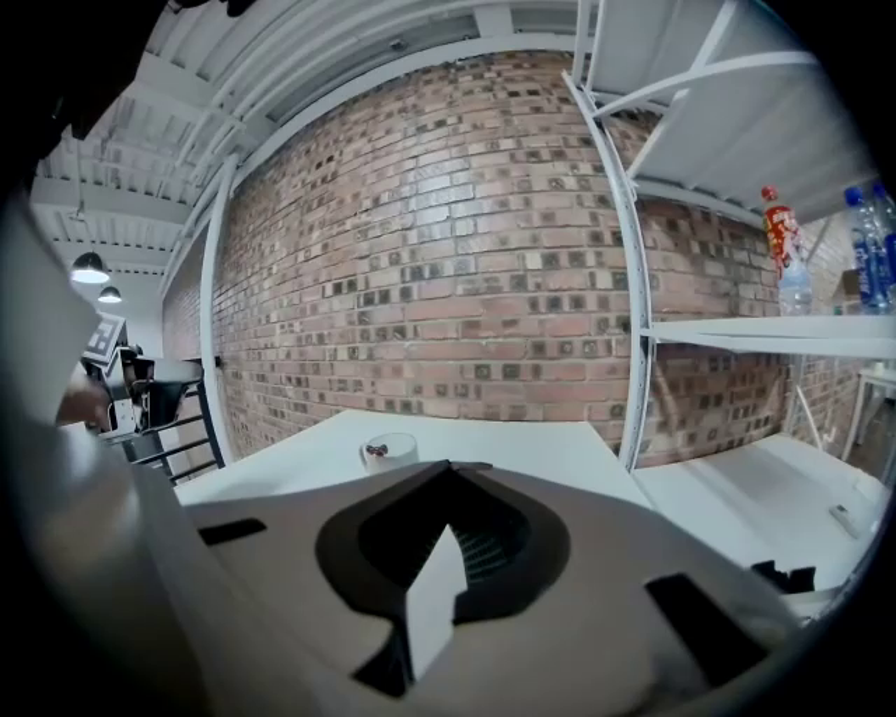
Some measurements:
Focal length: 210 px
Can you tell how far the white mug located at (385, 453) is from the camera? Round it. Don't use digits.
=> thirty centimetres
